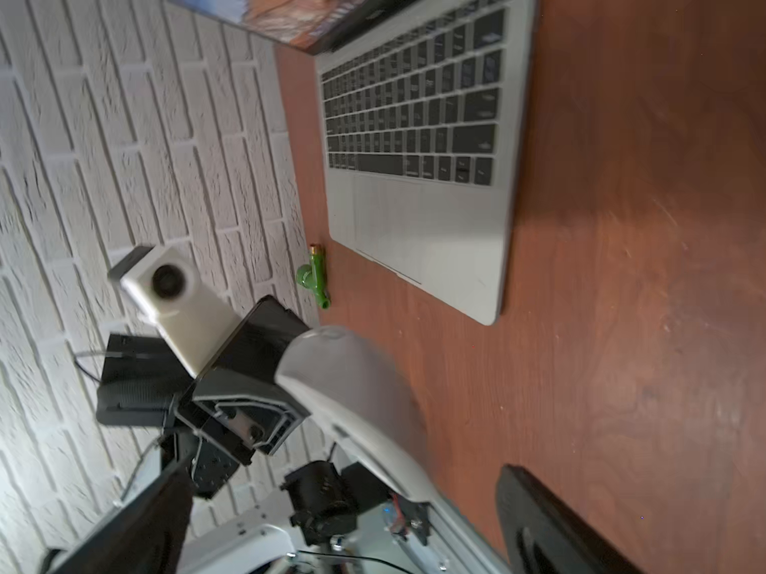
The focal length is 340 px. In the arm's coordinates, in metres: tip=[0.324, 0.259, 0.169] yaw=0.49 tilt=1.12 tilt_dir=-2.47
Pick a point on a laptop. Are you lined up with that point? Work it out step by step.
Laptop: pixel (423, 68)
Where the gripper would land if lowered vertically: (676, 318)
Error right in the picture ≈ -0.196 m
Error up in the picture ≈ 0.079 m
Picture right, in the arm's axes = (cos(yaw), sin(yaw)) = (cos(0.49), sin(0.49)) = (0.882, 0.471)
Picture up, in the arm's axes = (-sin(yaw), cos(yaw)) = (-0.471, 0.882)
Move = error right × picture right + error up × picture up = -0.196 × (0.882, 0.471) + 0.079 × (-0.471, 0.882) = (-0.210, -0.023) m
Target = tip + move = (0.324, 0.259) + (-0.210, -0.023) = (0.114, 0.236) m
Distance to move = √((-0.210)² + (-0.023)²) = 0.211 m
Lined up (within 0.02 m)? 0.211 ≥ 0.02, so no
